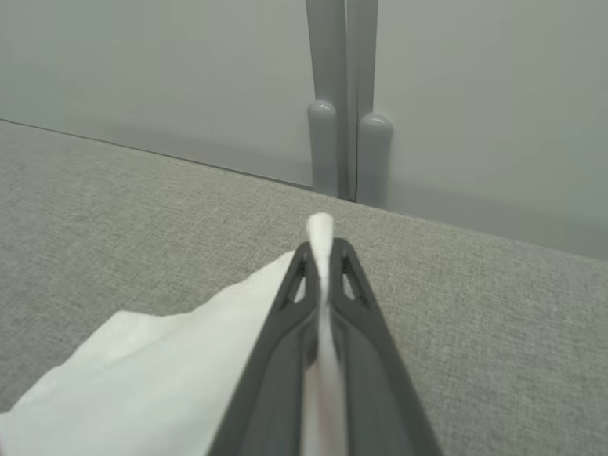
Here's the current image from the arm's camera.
Q1. Tell me how far into the scene the point at (228, 100) sits, measured from the camera. [centimeters] Digits only.
A1. 49.6

Q2. what's the real distance the point at (303, 103) to the point at (510, 320)
[centimeters] Digits only.
A2. 36.0

Q3. More than 40 centimetres between the camera and the point at (510, 320)?
A3. no

